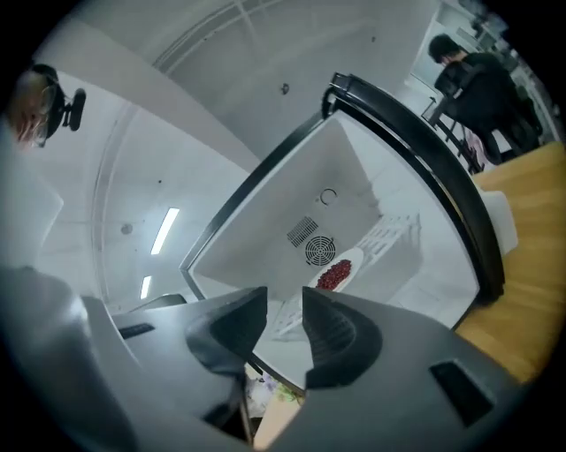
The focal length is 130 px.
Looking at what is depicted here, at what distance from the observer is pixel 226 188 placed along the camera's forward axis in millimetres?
3415

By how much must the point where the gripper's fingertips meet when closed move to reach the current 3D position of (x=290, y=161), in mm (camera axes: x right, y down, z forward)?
(17, -143, 73)

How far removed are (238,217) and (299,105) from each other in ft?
11.819

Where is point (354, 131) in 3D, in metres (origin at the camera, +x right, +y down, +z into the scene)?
(0.103, -0.135, 0.159)

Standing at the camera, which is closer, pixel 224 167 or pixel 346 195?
pixel 346 195

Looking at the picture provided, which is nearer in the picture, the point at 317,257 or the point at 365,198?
the point at 365,198

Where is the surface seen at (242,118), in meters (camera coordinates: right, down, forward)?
(-0.749, -1.960, 2.042)

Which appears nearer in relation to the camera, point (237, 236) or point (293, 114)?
point (237, 236)

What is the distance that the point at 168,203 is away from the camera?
91.22 inches

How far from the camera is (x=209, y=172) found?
261.0 centimetres

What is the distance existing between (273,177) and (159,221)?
11.640 feet

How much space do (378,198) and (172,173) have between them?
2.944 metres

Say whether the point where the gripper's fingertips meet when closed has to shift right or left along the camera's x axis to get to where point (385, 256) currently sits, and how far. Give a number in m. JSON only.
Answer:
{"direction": "right", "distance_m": 0.159}

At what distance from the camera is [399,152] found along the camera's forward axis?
5.14 inches

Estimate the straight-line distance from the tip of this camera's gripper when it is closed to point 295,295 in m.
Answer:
0.289

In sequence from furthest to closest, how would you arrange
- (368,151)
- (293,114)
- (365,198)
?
(293,114), (365,198), (368,151)

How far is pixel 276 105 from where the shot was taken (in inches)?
86.50

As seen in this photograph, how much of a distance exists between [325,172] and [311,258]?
0.225 metres

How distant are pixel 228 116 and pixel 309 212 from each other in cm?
256.2

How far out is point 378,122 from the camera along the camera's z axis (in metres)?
0.126

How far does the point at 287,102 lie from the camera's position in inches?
89.81

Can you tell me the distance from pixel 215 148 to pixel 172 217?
5.202ft

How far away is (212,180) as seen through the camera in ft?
9.396

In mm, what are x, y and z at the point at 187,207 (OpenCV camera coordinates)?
(-2313, -418, 2834)

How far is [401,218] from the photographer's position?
7.86 inches

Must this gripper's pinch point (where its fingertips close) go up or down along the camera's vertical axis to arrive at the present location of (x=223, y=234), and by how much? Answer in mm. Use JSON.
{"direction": "up", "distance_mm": 37}

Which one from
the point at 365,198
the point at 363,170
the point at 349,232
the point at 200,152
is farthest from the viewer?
the point at 200,152
